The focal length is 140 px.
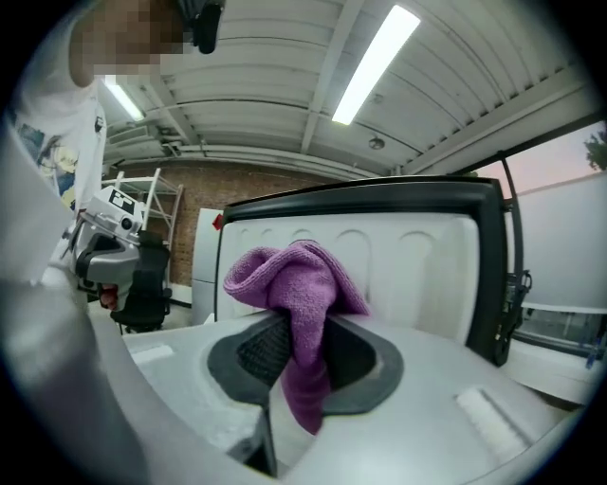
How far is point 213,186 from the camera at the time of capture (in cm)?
192.5

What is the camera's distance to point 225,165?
6.462 ft

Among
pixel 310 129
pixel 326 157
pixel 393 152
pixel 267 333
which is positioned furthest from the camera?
pixel 326 157

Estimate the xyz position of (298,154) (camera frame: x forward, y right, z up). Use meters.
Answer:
(1.789, -0.120, 1.167)

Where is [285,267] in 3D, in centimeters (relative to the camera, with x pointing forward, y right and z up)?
(9.7, -1.4, -1.9)

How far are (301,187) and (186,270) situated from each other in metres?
2.226

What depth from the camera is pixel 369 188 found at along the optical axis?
11.4cm

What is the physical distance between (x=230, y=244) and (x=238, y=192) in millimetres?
2120

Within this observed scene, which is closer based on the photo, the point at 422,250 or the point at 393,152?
the point at 422,250

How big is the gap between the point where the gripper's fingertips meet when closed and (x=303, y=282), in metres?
0.028

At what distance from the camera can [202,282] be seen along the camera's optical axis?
1320 mm

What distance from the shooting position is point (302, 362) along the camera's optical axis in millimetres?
93

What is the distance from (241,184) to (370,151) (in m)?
2.057

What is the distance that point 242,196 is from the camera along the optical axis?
2.014 meters

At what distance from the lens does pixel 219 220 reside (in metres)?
1.392

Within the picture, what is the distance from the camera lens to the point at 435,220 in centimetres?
9.0

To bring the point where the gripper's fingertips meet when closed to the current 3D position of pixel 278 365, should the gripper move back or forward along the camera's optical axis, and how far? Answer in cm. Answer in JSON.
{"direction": "back", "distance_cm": 2.7}

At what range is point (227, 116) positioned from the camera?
4.600 ft

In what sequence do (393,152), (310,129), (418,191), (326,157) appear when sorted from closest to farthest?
(418,191)
(310,129)
(393,152)
(326,157)

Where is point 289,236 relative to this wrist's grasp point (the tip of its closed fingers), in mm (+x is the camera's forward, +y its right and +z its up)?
(63, -14, 57)

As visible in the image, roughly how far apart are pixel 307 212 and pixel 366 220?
2.51 inches

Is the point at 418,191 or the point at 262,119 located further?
the point at 262,119

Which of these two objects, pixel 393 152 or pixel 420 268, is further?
pixel 393 152

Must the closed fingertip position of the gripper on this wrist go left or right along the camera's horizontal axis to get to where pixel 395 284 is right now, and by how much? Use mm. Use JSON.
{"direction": "right", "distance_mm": 80}

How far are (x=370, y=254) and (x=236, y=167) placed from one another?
8.267 feet

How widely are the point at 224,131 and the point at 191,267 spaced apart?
2.127 meters

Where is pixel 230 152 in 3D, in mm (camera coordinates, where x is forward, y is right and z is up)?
(1736, -1098, 1256)
